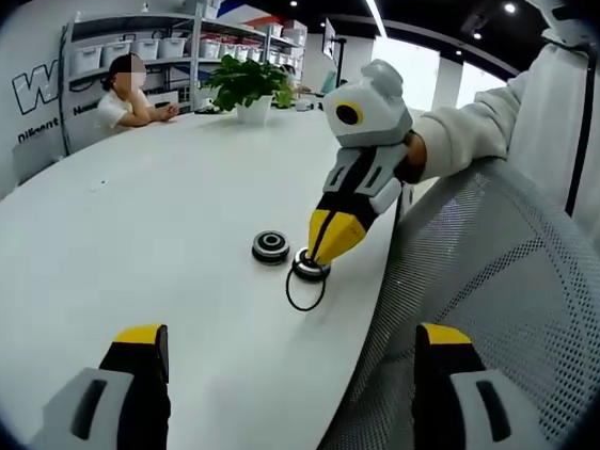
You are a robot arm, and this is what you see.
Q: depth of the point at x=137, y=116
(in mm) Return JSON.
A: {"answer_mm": 828}
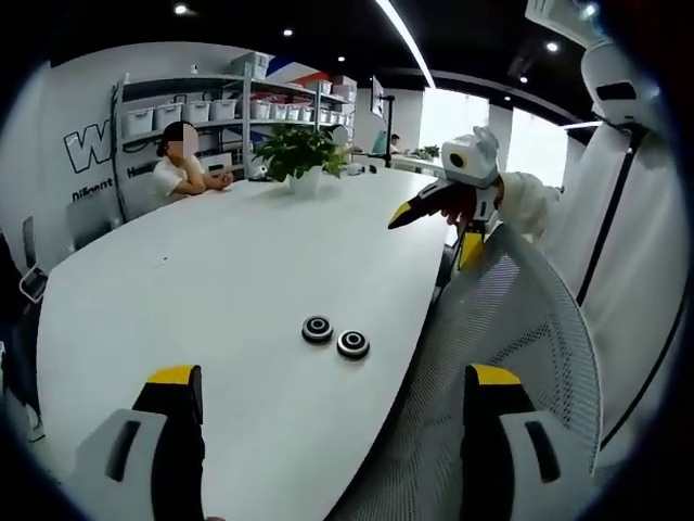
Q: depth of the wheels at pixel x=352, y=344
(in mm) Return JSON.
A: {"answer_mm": 286}
